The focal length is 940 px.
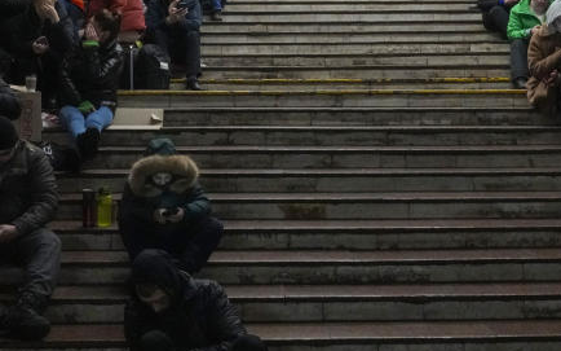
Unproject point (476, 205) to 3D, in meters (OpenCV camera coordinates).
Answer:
(1.34, 0.20, 6.51)

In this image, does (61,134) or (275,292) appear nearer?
(275,292)

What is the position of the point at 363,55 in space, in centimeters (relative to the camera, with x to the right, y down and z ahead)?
(85, -122, 951)

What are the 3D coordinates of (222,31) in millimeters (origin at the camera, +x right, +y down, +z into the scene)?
(-626, -1560, 10175)

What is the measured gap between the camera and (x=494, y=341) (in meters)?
5.12

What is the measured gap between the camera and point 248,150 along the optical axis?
710cm

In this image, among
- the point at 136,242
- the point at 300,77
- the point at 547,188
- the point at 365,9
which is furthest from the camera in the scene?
the point at 365,9

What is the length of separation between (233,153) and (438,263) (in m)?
1.98

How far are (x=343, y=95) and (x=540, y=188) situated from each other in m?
1.97

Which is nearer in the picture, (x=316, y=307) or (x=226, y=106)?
(x=316, y=307)

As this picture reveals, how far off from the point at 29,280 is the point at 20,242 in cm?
31

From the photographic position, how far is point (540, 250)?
607 centimetres

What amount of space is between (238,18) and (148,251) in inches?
263

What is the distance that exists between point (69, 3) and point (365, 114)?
131 inches

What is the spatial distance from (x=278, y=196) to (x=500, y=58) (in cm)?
395

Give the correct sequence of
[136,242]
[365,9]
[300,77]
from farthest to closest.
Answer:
[365,9]
[300,77]
[136,242]

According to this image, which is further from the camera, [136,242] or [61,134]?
[61,134]

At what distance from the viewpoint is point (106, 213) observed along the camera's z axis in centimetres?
615

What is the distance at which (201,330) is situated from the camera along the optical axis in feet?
14.5

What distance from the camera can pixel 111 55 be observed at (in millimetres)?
7618

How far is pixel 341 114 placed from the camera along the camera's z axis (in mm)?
7893

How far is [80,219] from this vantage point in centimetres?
635

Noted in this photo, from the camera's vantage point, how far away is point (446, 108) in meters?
7.84
